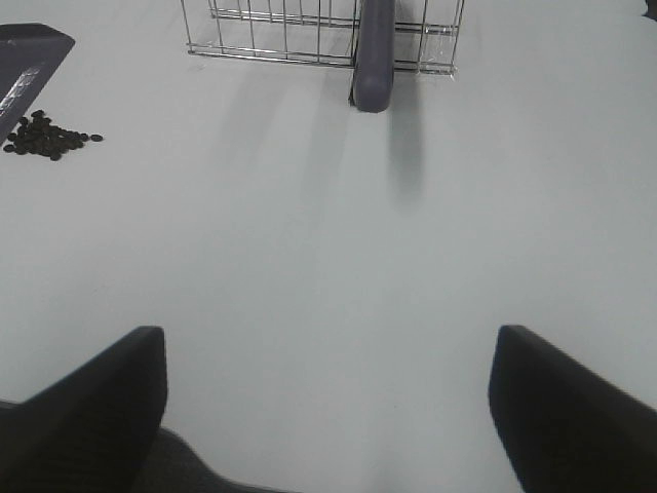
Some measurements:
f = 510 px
<question>Which of pixel (448, 356) or pixel (551, 444) is the shorter distance from the camera?</question>
<answer>Pixel (551, 444).</answer>
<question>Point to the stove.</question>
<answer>Not in the image.</answer>
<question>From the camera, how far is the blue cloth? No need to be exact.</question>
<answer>Not in frame.</answer>
<question>camera to pixel (192, 281) distance pls
No need to be exact.</question>
<answer>Around 40 centimetres.</answer>
<question>Point to the brush handle.</question>
<answer>(374, 50)</answer>
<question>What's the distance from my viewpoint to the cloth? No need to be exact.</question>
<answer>Not in this picture.</answer>
